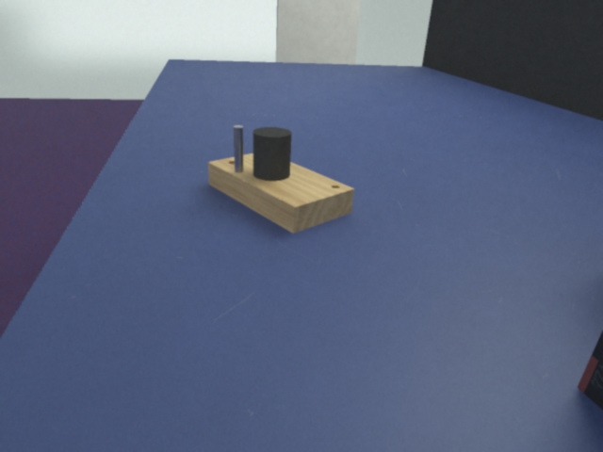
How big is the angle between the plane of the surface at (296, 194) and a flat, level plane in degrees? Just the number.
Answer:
0
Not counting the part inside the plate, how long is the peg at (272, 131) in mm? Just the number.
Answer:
41
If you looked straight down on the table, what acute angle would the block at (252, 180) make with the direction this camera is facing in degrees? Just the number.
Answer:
43
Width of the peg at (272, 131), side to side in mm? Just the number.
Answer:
35
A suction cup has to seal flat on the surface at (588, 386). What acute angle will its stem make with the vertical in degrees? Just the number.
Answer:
90
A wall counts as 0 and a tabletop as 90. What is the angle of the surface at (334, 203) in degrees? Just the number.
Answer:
0
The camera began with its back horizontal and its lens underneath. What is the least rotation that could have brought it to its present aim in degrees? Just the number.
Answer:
63
